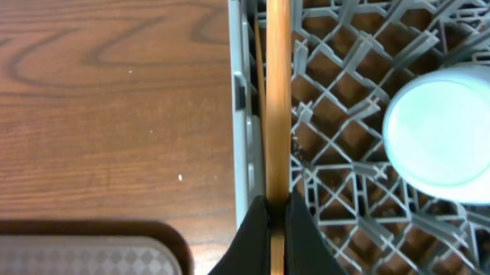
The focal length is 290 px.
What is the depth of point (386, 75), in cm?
31.3
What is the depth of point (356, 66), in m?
0.301
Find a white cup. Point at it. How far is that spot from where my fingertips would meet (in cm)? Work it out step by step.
Where the fingertips would meet: at (267, 219), depth ~ 9.5 cm
White cup: at (469, 127), depth ~ 20.1 cm
Forward = object depth - fingertip depth = 20.1 - 9.5 = 10.6 cm
Right of the fingertips ~ 14.0 cm
Down from the fingertips ~ -2.4 cm
Straight-line distance = sqrt(forward**2 + right**2 + down**2) = sqrt(10.6**2 + 14.0**2 + (-2.4)**2) = 17.7 cm
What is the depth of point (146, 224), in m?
0.325
